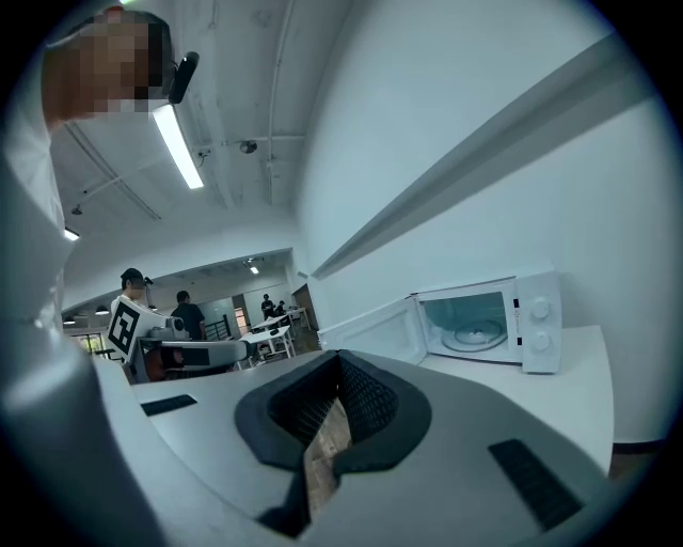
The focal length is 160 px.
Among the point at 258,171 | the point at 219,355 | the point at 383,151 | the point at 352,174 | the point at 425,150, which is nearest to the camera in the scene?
the point at 219,355

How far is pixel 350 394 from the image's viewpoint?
0.283 feet

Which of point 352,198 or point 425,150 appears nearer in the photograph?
point 425,150

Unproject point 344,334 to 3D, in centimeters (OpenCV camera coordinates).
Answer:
(0.3, 16.9, 41.5)

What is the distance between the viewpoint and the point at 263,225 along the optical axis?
7.875ft

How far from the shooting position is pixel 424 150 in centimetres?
43.3

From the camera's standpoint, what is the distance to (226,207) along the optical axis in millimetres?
2197

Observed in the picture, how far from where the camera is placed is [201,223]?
201.6cm

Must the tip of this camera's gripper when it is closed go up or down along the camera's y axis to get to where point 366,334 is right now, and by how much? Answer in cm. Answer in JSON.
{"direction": "down", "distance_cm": 13.0}

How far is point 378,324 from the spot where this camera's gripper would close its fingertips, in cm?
39.4

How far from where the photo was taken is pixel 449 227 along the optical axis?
1.719ft

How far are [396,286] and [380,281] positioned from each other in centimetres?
15.0

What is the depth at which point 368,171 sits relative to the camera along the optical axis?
28.34 inches

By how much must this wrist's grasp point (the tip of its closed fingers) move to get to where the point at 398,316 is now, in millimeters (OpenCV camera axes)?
(189, 95, 397)

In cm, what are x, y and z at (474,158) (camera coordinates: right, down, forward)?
(41.4, -35.7, 36.1)

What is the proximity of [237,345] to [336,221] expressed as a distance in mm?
1128

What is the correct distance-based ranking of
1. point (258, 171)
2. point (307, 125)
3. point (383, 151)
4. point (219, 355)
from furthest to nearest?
point (258, 171) → point (307, 125) → point (383, 151) → point (219, 355)

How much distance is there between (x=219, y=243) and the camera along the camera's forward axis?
6.930ft

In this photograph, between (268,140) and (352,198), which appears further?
(268,140)

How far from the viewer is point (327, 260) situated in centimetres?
156.9

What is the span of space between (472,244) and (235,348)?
66.4 centimetres

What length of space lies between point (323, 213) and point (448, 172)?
1.078 metres

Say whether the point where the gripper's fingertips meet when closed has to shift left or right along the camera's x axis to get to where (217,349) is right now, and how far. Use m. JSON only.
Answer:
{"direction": "left", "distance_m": 0.127}

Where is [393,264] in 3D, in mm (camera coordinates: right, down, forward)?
(279, -41, 871)

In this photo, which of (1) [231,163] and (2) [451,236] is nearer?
(2) [451,236]

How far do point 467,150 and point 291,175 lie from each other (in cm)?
210.3

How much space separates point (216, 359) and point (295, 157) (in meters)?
2.097
